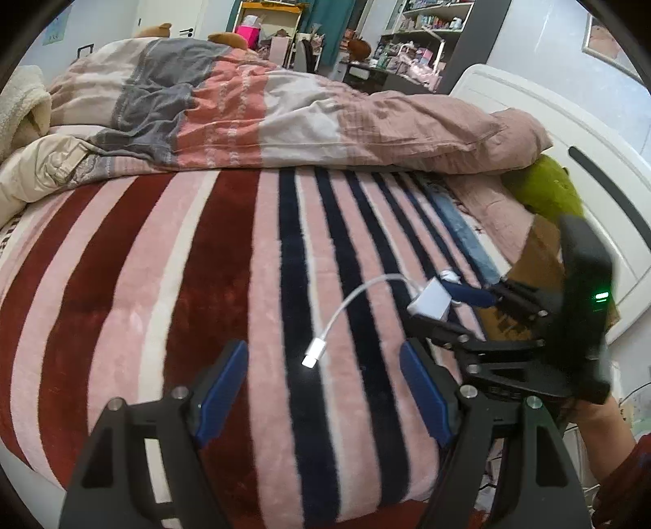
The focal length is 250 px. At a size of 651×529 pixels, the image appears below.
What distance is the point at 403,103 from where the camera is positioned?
46.6 centimetres

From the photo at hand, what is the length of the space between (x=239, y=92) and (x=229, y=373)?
0.460 meters

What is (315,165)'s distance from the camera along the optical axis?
1.487 feet

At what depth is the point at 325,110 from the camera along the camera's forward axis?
0.415 m

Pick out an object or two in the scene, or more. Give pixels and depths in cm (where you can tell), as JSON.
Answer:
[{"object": "white headboard", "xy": [569, 134]}, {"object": "green plush", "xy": [549, 186]}, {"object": "rumpled patchwork duvet", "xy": [243, 106], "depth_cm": 35.4}, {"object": "blanket", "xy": [182, 285], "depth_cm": 22.1}, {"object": "cardboard box", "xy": [532, 261], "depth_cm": 21.9}]

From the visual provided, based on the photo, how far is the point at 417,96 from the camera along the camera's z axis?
0.497m

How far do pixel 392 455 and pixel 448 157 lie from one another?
630mm

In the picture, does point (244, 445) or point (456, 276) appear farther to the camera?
point (456, 276)

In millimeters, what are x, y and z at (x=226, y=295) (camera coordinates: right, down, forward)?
(-96, 19, 231)

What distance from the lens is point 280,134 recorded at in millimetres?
389

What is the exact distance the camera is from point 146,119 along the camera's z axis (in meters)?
0.302

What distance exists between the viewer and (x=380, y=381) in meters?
0.220

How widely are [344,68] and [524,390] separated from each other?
286.9 centimetres

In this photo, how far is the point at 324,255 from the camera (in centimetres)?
30.9

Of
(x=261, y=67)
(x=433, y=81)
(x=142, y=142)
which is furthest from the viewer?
(x=433, y=81)

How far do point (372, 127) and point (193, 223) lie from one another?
1.249 feet

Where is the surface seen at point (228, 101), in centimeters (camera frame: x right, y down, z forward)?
(-17.0, -30.9, 33.8)

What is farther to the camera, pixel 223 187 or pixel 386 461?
pixel 223 187
